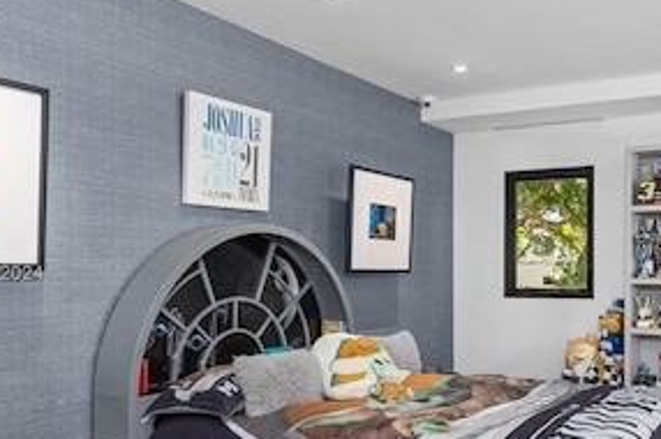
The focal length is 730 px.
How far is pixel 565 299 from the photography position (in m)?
5.11

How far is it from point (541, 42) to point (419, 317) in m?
2.20

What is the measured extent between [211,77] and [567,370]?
2.90 m

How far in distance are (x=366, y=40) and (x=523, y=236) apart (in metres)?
2.13

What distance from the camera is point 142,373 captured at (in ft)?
10.3

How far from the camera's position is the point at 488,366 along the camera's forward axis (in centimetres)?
540

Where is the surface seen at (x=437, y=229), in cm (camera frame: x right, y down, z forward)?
(83, 8, 550)

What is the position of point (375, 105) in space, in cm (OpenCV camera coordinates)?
(32, -73, 484)

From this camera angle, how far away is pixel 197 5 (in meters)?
3.66

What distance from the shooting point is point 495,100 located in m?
4.94

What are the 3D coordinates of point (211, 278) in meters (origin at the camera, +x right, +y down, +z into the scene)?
(-0.52, 0.28, 3.59)

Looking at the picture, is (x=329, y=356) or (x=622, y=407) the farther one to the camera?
(x=329, y=356)

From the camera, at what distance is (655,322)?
445 cm

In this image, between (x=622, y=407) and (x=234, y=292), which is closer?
(x=622, y=407)

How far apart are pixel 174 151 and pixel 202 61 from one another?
48cm

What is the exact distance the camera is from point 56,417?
303 cm

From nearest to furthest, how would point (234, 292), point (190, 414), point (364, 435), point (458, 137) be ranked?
1. point (364, 435)
2. point (190, 414)
3. point (234, 292)
4. point (458, 137)

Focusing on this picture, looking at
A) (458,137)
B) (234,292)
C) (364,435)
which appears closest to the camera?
(364,435)

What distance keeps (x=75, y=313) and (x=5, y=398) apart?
39 cm

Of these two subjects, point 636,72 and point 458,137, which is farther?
point 458,137

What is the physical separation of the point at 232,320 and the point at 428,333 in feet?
6.71

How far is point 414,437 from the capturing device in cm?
246

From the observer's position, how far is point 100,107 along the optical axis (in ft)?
10.7
